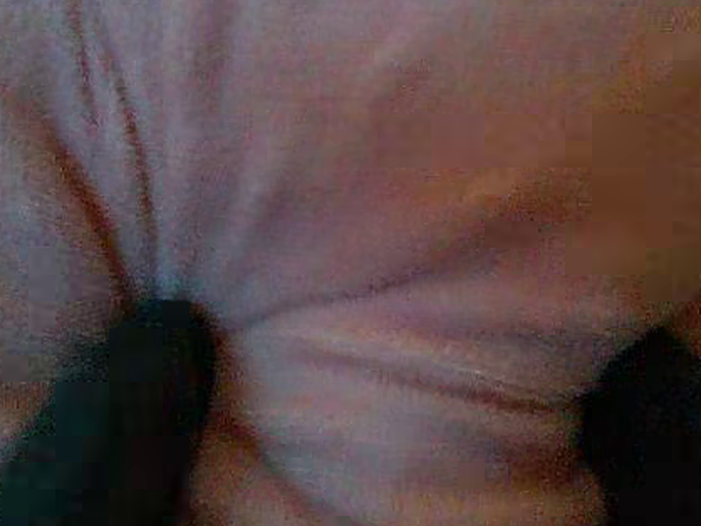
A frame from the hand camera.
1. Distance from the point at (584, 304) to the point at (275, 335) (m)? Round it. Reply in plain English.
About 0.04 metres.
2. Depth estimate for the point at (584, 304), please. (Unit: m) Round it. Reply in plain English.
Roughly 0.07 metres.
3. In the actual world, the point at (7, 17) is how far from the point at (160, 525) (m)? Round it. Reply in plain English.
0.06 metres
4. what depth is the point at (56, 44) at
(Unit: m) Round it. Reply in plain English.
Maybe 0.08 metres.
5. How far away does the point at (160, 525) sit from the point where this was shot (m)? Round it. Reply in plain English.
Around 0.08 metres.
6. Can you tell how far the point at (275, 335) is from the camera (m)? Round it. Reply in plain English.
Depth: 0.08 metres.
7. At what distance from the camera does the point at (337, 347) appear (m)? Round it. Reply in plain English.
Roughly 0.08 metres from the viewpoint.
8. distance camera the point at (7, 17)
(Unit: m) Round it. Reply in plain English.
Approximately 0.08 metres.
